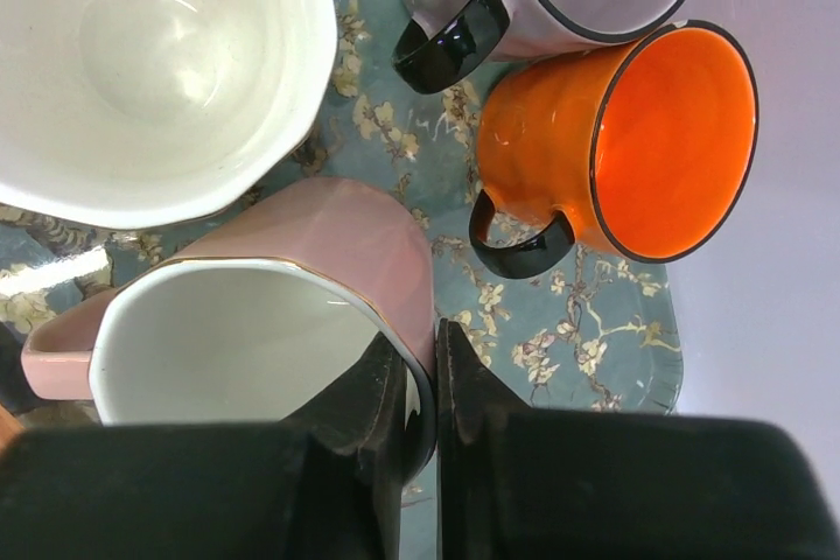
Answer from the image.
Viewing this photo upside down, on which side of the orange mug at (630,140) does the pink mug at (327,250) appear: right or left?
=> Right
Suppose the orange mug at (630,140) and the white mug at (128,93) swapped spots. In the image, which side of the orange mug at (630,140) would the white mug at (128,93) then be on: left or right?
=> Right
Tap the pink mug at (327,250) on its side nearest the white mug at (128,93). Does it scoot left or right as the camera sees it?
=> Right
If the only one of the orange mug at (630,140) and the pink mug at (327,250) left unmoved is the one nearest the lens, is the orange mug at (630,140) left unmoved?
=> No
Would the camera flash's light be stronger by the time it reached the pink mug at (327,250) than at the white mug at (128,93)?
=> Yes
